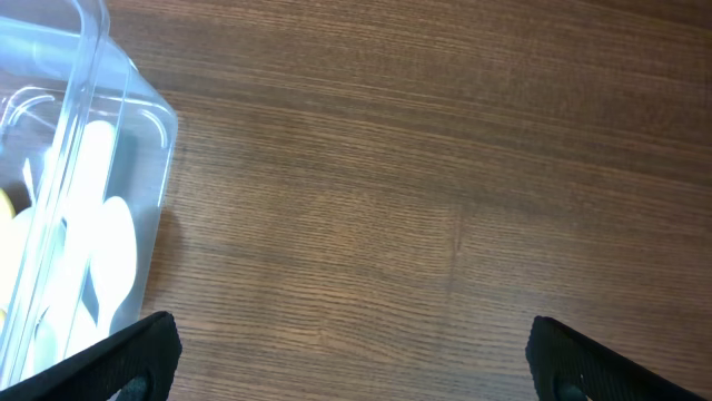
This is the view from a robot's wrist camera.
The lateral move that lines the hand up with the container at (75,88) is 102 mm to the left.
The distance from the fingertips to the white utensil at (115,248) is 167 mm.
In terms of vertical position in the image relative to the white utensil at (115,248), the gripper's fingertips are further down.
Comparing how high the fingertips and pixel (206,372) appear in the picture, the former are higher.
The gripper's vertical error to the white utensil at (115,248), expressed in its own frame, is 36 mm down.
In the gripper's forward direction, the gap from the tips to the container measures 63 mm.
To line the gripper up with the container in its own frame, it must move 54 mm up.
